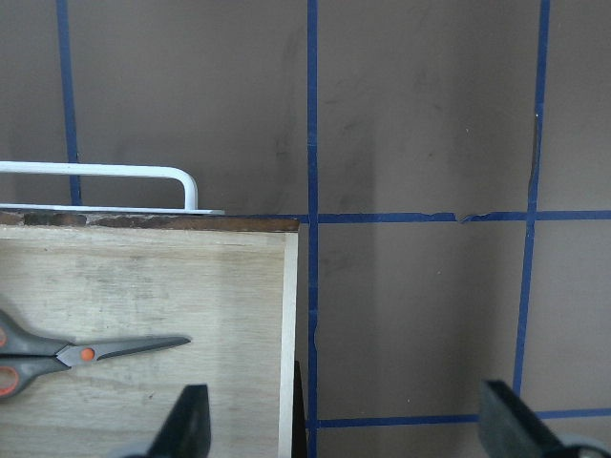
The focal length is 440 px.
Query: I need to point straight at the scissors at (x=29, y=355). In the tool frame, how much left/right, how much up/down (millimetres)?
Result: Left 231 mm and down 57 mm.
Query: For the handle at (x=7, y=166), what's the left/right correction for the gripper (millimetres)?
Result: Left 227 mm.
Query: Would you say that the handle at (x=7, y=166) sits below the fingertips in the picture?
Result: No.
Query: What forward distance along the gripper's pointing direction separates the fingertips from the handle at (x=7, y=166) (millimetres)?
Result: 163 mm.
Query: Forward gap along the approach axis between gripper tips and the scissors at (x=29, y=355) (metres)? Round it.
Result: 0.18 m.
